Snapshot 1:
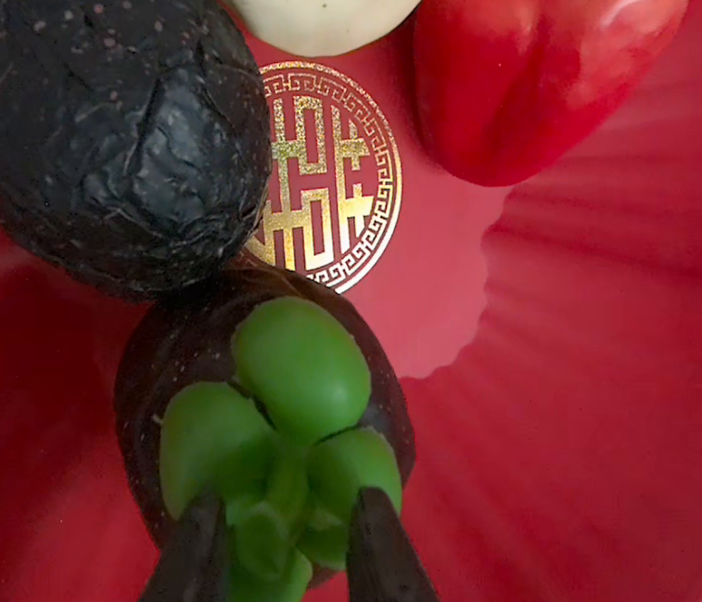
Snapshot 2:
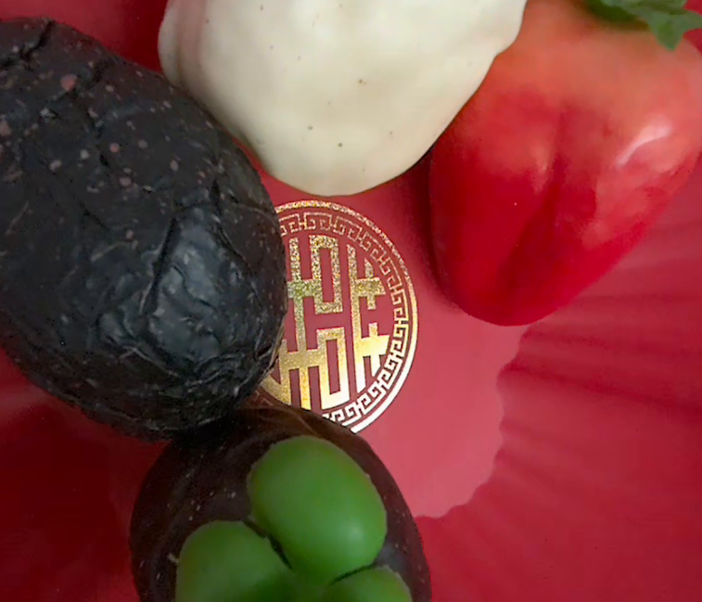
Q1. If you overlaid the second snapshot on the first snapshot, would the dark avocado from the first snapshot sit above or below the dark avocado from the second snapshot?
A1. Above.

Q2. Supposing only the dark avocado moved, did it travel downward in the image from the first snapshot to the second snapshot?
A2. Yes.

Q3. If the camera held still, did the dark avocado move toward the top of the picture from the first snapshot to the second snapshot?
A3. No.

